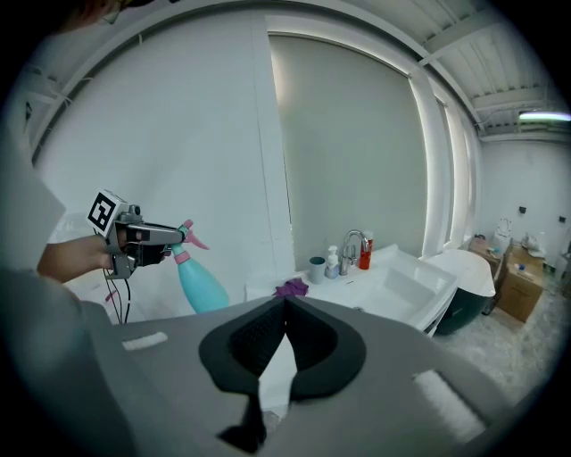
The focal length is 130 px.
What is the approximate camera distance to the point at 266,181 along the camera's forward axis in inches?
21.97

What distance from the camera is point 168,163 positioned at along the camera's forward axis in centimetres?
45.9

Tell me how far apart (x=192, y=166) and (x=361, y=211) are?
39.82 inches

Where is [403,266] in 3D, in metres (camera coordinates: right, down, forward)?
(0.696, 0.227, 0.633)

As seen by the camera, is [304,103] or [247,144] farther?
[304,103]

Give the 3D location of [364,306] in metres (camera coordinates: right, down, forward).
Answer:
(0.405, 0.405, 0.581)

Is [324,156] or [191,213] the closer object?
[191,213]

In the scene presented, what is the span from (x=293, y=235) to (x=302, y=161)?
43.2cm

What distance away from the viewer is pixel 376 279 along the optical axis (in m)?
0.656

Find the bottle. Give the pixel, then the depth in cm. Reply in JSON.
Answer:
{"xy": [202, 284], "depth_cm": 23.9}

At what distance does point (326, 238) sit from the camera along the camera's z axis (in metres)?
0.848

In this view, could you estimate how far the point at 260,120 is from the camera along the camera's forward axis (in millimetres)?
495

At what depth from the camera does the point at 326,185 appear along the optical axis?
772 mm

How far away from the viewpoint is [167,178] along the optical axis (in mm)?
472

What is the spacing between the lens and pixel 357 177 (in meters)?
0.800

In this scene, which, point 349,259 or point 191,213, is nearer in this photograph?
point 191,213

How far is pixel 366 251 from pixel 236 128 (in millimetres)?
761

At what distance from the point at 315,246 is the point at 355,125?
0.870 metres
